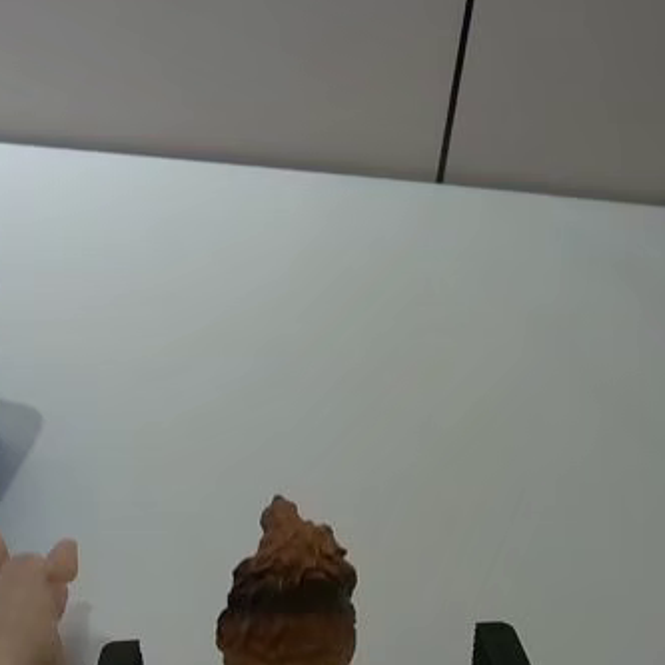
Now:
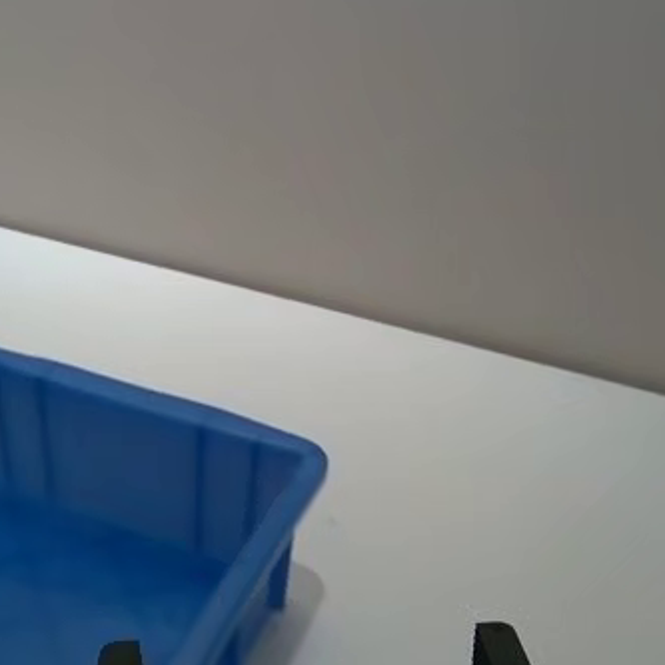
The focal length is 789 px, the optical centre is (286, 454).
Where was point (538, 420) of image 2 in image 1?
[282, 224]
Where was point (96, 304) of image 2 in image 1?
out of view
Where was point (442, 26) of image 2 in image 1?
out of view
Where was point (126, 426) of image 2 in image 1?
out of view
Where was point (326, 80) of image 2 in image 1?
out of view
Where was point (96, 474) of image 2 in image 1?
out of view
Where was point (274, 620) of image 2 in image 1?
out of view
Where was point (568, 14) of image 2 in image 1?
out of view
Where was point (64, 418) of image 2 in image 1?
out of view
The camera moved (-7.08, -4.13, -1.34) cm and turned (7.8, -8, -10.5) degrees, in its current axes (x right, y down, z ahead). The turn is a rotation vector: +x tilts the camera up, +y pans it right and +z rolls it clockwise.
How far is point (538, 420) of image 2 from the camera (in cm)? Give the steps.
Same point in image 1: (282, 224)
Lens distortion: small
Without the rotation = (282, 224) rotated by (-7.8, 8, 10.5) degrees = (423, 347)
Disparity in x = 423 − 538 = -115 px
Pixels from centre = 423 − 286 = 137 px
Depth = (focal length × move right − pixels from centre × move ahead) / disparity = (789 × (-7.08) − 137 × (-1.34)) / (-115) = (-5586.12 − (-183.58)) / (-115) = -5402.54 / (-115) = 47.0 cm
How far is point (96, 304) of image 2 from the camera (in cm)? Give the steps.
Same point in image 1: out of view, so can't triangulate
Depth ≈ 53.7 cm
